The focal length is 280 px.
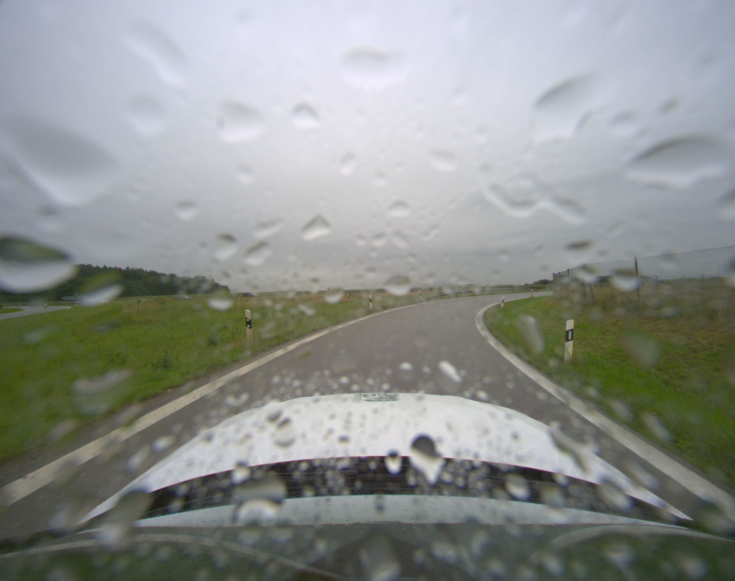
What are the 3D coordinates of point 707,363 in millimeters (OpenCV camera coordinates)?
(5956, 1315, 4899)

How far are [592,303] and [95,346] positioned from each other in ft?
52.3

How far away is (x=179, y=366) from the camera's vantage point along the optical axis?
5276 mm

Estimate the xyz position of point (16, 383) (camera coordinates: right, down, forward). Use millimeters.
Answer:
(-6229, 1634, 4811)

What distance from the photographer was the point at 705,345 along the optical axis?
17.7 ft

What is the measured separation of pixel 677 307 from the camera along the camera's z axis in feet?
23.1

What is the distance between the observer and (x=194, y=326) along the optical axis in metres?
10.3

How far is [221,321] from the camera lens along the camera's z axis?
1108cm

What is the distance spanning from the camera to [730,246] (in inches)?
223

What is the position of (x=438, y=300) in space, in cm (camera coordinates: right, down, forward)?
(612, 109, 2554)

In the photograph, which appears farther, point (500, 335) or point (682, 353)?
point (500, 335)

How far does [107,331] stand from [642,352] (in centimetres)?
1458

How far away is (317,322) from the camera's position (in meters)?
11.1

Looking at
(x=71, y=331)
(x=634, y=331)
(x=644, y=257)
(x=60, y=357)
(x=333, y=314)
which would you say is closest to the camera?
(x=60, y=357)

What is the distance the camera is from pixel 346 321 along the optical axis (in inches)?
481

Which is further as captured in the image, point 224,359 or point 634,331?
point 634,331

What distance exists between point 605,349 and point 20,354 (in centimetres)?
1392

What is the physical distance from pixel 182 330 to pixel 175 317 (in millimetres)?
3747

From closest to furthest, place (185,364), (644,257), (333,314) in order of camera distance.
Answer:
1. (185,364)
2. (644,257)
3. (333,314)

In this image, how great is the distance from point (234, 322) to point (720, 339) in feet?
45.9

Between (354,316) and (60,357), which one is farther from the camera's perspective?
(354,316)

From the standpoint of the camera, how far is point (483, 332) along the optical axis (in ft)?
31.5

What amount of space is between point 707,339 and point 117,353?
508 inches
